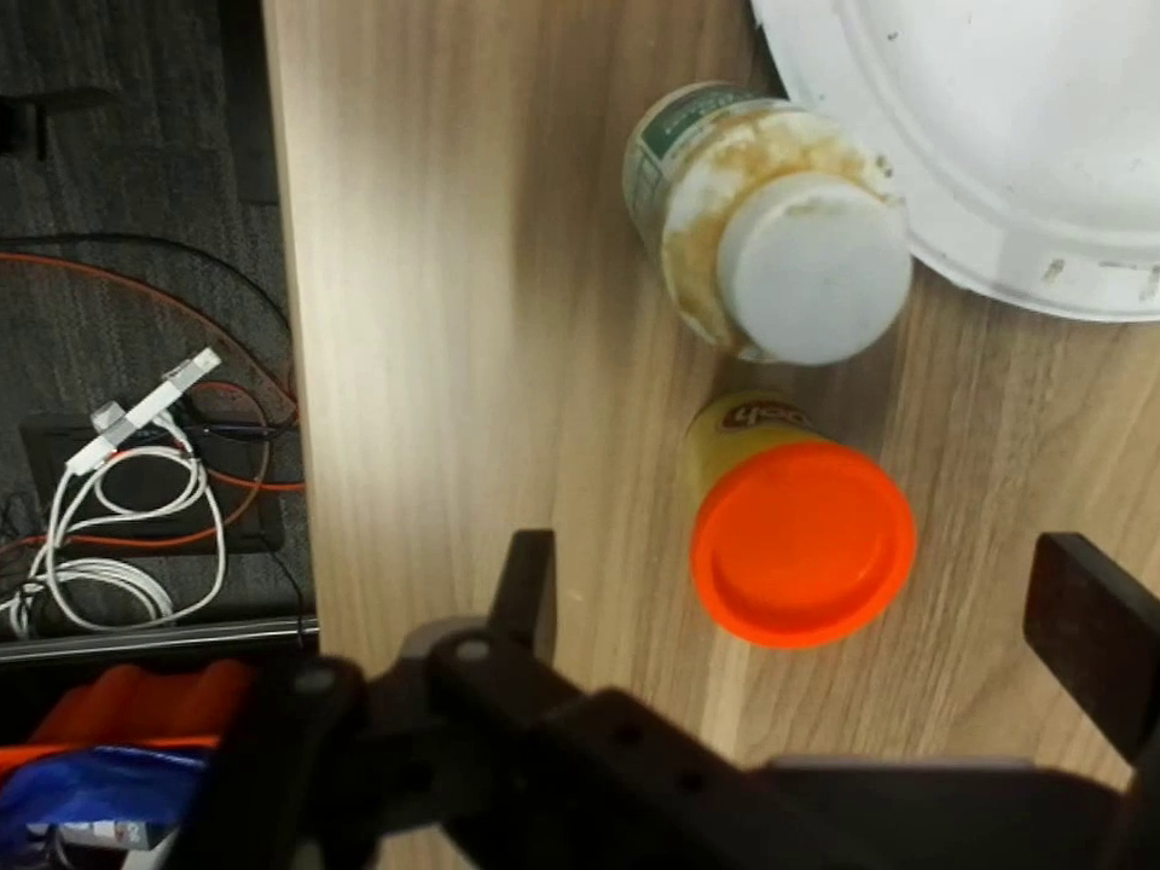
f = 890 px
Query: Would a 9.1cm slot accommodate the lid located at <804, 527> widthwise? (Y/N)
Result: Y
Query: Depth to the lid located at <804, 527>, please.
Result: Approximately 19.8cm
